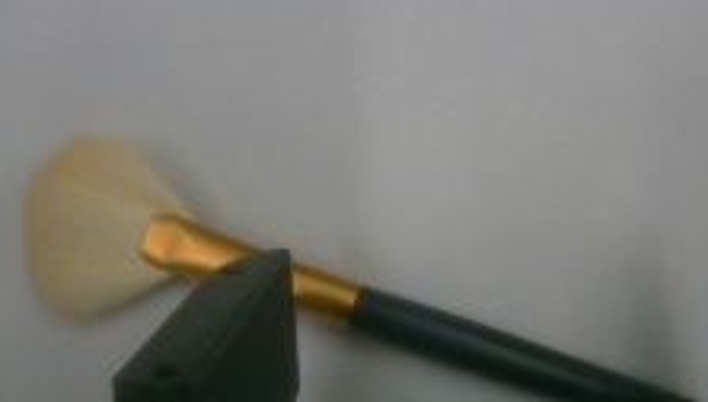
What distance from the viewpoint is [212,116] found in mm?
127

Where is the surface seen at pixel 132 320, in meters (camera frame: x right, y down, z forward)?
(-0.036, 0.020, 0.118)

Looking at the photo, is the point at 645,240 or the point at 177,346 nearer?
the point at 177,346

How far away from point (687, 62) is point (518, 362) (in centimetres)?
6.6

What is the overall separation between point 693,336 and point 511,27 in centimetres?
6.4

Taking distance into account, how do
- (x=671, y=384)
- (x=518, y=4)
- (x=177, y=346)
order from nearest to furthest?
1. (x=177, y=346)
2. (x=671, y=384)
3. (x=518, y=4)

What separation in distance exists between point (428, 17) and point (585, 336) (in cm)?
6.4

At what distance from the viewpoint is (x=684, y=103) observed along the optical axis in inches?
4.81

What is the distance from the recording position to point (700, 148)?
0.12 metres

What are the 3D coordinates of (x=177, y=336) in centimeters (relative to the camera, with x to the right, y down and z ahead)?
(-1.7, 1.4, 7.1)

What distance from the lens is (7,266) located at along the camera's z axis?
0.401ft

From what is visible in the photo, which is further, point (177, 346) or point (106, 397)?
point (106, 397)

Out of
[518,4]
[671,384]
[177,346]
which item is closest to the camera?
[177,346]

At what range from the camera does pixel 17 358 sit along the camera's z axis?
0.387ft

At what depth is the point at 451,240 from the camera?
11.8 centimetres

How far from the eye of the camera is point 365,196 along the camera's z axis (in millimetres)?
121

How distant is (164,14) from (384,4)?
0.04 meters

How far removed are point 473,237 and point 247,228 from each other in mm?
39

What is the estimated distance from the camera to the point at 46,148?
0.13 metres

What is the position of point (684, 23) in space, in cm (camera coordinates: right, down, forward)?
(6.2, -3.4, 12.6)

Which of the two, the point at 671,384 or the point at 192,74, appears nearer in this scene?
the point at 671,384

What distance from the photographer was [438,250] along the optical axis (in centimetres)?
11.8

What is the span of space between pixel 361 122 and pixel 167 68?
3.6 cm
